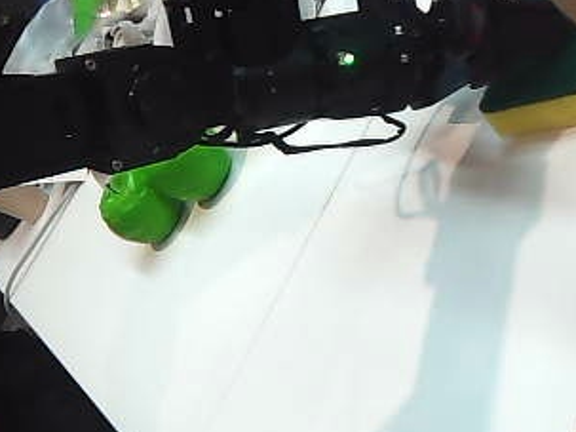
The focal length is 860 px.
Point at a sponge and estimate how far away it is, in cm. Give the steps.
Position in the image: (557, 94)
Endpoints: (534, 63), (573, 124)
Size in pixels = sqrt((573 - 534)^2 + (124 - 63)^2) = 72 px
Real size: about 4.3 cm
Depth = focal length * real size / size in pixels = 860 * 4.3 / 72 = 51.4 cm
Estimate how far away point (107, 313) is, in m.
0.957
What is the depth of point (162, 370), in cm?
79.2
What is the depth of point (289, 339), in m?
0.646
